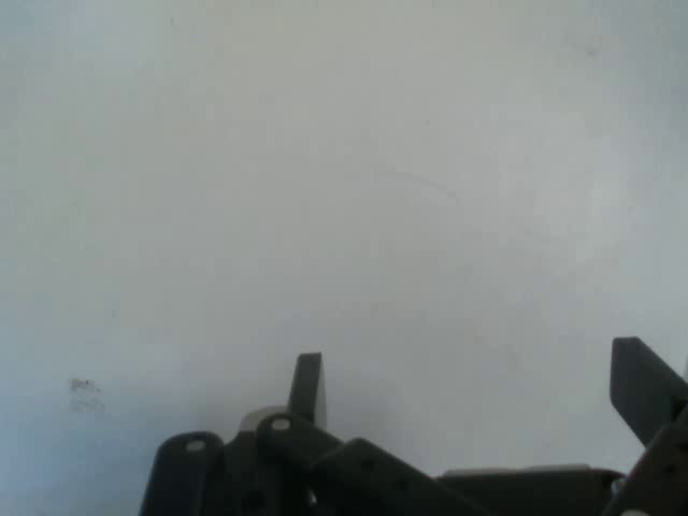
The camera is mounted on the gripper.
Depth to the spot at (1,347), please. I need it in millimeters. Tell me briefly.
Roughly 318 mm from the viewpoint.
